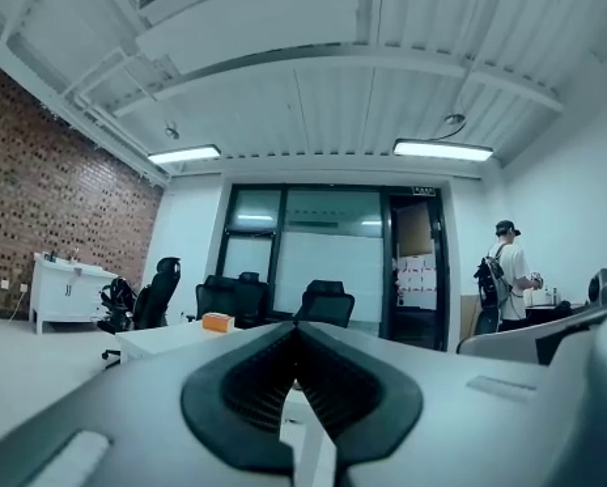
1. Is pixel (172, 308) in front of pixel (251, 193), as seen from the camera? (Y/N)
Y.
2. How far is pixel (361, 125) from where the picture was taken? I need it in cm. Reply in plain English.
Pixel (361, 125) is at a depth of 208 cm.
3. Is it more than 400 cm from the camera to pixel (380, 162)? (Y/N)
N.
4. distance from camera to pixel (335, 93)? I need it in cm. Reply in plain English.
From where the picture was taken, pixel (335, 93) is about 167 cm away.
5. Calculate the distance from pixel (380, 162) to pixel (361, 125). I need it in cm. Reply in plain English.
Taking depth into account, pixel (380, 162) and pixel (361, 125) are 70 cm apart.
